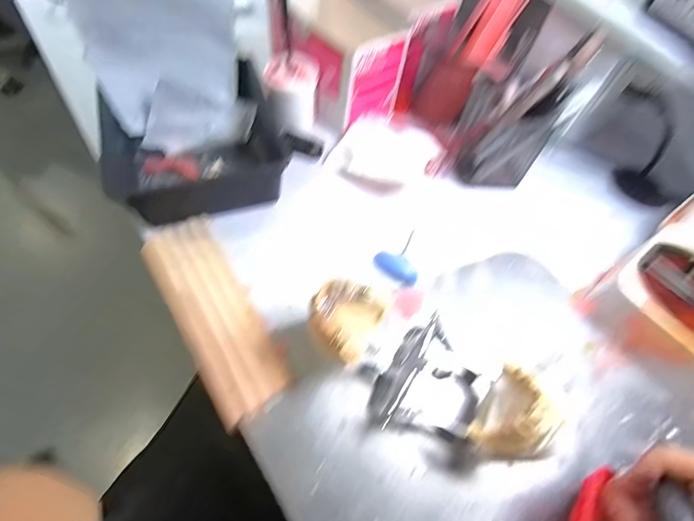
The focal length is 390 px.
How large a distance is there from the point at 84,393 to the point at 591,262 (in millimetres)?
1570

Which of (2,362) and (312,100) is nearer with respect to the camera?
(312,100)

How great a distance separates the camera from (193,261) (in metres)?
0.357

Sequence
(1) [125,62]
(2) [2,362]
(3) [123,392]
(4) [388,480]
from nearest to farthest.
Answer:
(4) [388,480] → (1) [125,62] → (2) [2,362] → (3) [123,392]

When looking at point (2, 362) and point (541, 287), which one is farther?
point (2, 362)

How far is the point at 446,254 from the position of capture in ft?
1.403

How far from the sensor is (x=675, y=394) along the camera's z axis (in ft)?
1.133

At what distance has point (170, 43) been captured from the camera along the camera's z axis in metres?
0.392

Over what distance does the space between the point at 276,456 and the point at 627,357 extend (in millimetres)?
322

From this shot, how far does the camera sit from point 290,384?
12.29 inches

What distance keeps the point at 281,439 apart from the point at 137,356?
4.632 feet

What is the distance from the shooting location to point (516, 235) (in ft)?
1.388

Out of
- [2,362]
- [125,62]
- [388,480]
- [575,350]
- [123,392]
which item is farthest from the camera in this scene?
[123,392]

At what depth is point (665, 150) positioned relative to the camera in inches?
17.73

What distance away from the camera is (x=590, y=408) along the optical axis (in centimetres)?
33.2

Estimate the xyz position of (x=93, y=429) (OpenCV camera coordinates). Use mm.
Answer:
(-901, 600, 1376)

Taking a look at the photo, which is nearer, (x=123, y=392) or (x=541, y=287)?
(x=541, y=287)

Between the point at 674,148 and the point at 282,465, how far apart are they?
52.8 centimetres

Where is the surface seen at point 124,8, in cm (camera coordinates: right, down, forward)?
(-20.8, -23.5, 36.3)

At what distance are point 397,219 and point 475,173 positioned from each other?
0.103 m

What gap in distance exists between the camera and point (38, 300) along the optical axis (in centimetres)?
129.6

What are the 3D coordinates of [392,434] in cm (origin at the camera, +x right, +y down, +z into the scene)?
(3.5, 13.4, 30.0)

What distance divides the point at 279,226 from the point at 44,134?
187.4 centimetres
